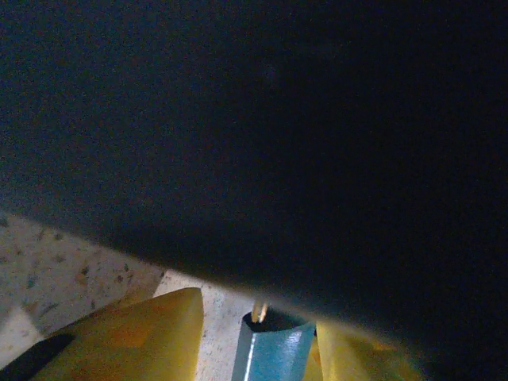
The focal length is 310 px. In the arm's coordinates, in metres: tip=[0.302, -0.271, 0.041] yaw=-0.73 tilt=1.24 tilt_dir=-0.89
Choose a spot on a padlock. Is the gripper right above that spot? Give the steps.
Padlock: at (270, 353)
Spot straight below the gripper: (258, 303)
Gap right in the image ~ -0.008 m (measured in the arm's xy plane; from this camera angle, the point appears right of the landing spot)
Gap up in the image ~ -0.011 m
Image right, in the arm's axes = (cos(yaw), sin(yaw)) = (cos(-0.73), sin(-0.73)) = (0.745, -0.667)
Image up, in the arm's axes = (-sin(yaw), cos(yaw)) = (0.667, 0.745)
Move = gap right * image right + gap up * image up = -0.008 * (0.745, -0.667) + (-0.011) * (0.667, 0.745) = (-0.013, -0.003) m
Target = tip + move = (0.302, -0.271) + (-0.013, -0.003) = (0.289, -0.274) m
Length of the move = sqrt((-0.013)**2 + (-0.003)**2) = 0.013 m
Lined up (within 0.02 m)? 0.013 < 0.02, so yes
